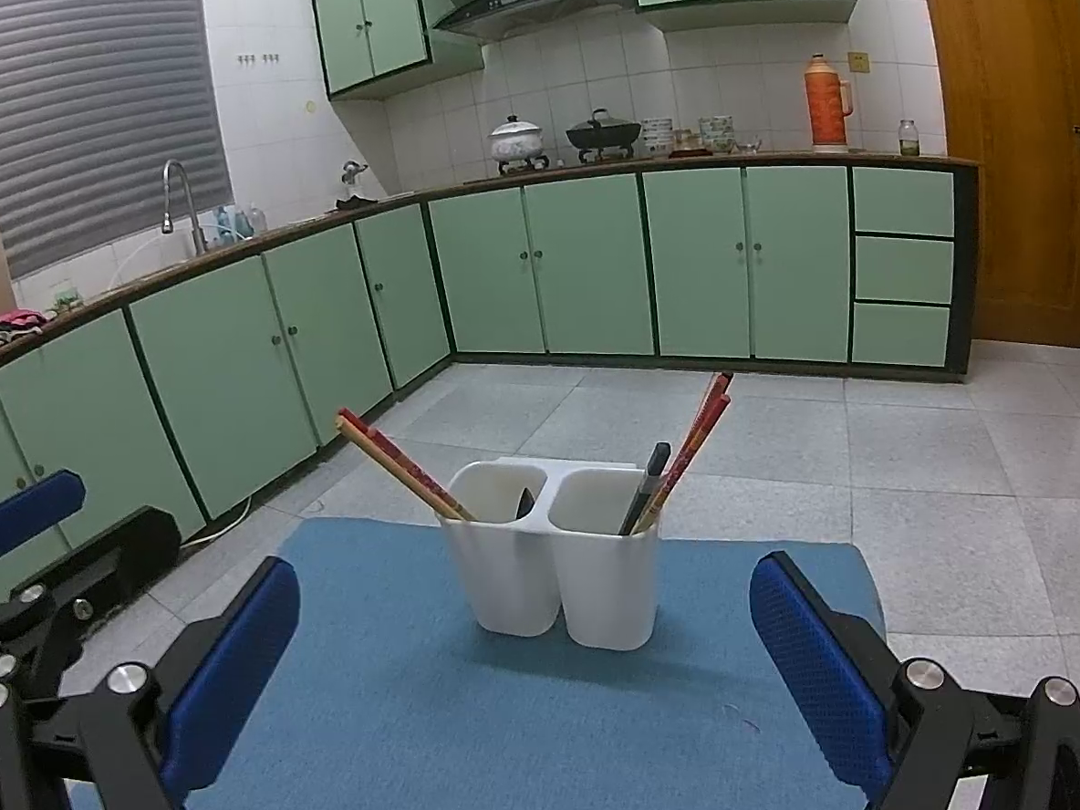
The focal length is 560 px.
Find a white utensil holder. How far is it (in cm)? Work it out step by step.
Position in the image: (541, 560)
Endpoints: (449, 545), (655, 559)
Apparent span = √((655 − 449)² + (559 − 545)²) = 206 px
Physical span ≈ 14.0 cm
Depth = focal length × physical span / apparent span = 560 × 14.0 / 206 = 38.1 cm
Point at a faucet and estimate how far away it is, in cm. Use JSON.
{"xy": [166, 227], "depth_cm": 149.3}
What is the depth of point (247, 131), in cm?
200.5
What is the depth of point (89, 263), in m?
1.476
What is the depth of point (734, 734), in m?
0.295
